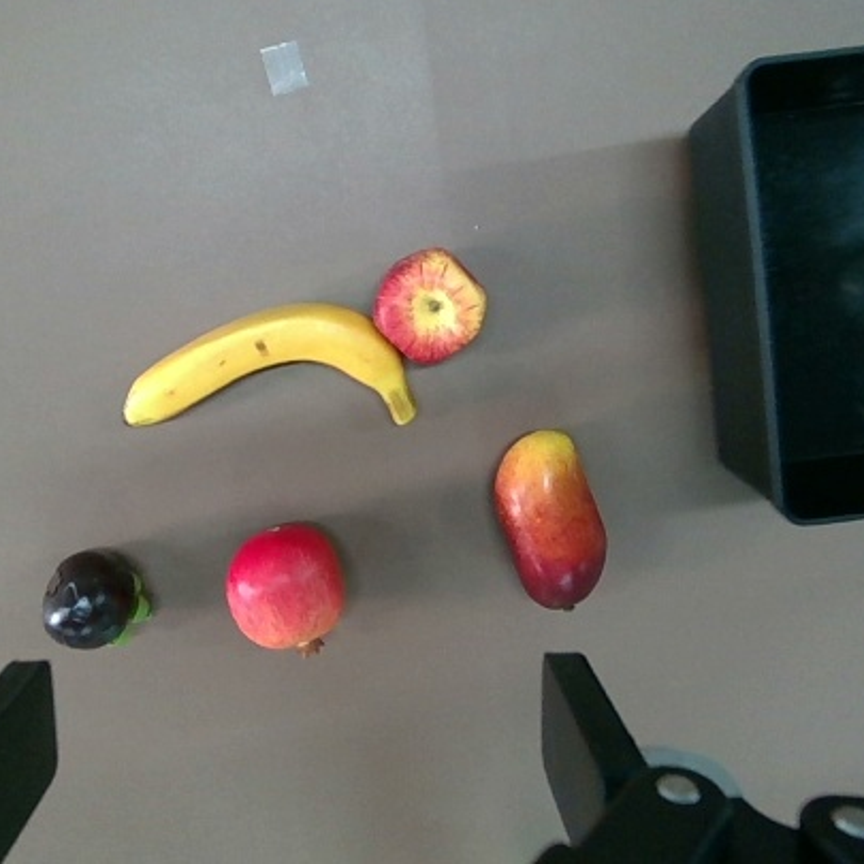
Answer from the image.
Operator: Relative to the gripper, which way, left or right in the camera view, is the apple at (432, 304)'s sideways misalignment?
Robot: right
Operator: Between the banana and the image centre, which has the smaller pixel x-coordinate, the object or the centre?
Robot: the object
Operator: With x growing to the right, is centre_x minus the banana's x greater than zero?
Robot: yes
